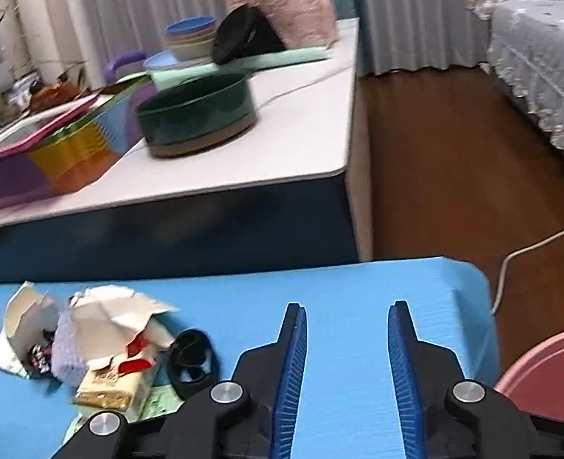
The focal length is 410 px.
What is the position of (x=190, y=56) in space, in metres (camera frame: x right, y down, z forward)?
(-0.215, -0.379, 0.835)

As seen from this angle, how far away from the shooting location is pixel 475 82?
1.70m

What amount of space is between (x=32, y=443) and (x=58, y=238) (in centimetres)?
24.1

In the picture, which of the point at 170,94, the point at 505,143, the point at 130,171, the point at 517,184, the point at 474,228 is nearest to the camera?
the point at 130,171

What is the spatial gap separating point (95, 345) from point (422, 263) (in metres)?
0.30

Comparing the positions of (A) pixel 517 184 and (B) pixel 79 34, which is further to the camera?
(B) pixel 79 34

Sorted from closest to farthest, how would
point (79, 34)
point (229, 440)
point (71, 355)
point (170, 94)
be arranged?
point (229, 440) → point (71, 355) → point (170, 94) → point (79, 34)

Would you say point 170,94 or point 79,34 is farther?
point 79,34

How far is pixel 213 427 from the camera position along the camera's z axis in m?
0.07

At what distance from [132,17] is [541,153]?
7.241 feet

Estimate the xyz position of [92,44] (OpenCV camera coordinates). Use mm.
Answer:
(-1074, -979, 1900)

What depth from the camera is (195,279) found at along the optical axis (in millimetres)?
422

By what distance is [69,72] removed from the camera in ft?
5.82

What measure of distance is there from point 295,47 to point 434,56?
1479 millimetres

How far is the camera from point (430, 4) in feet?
5.84

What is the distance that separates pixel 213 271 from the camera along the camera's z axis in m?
0.42

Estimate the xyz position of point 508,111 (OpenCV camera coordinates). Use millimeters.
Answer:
(869, -461, 1361)

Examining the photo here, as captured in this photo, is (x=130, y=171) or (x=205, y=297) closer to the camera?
(x=205, y=297)

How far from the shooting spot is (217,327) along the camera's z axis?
0.36 metres

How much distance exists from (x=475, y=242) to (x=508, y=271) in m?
0.12

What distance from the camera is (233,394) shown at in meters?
0.08

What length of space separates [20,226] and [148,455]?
19.37 inches

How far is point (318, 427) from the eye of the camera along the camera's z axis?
0.834 ft
